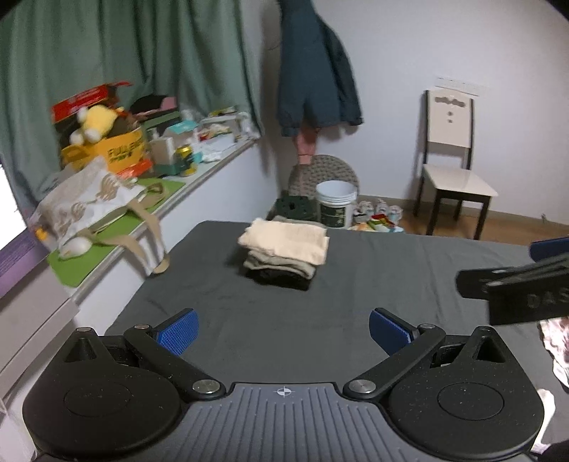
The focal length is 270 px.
- How far are the surface at column 91, row 71 and the surface at column 397, row 64 from each other? In inches, please.
- 67.6 inches
- What depth would a depth sensor at the camera report for the surface at column 492, row 135? In inches, please.
- 51.7 inches
- I'm wondering how far the surface at column 492, row 135 is from the surface at column 432, row 57. In inches, please.
- 26.9 inches
- How far off is the surface at column 432, row 57 from whoever took this picture? In inches, please.
- 46.3 inches
- How far does the camera sit from the surface at column 397, row 64? In inches, please.
- 50.5 inches
- Checking: how far is the surface at column 128, row 47 from my camera right now? In inches, please.
- 38.0 inches
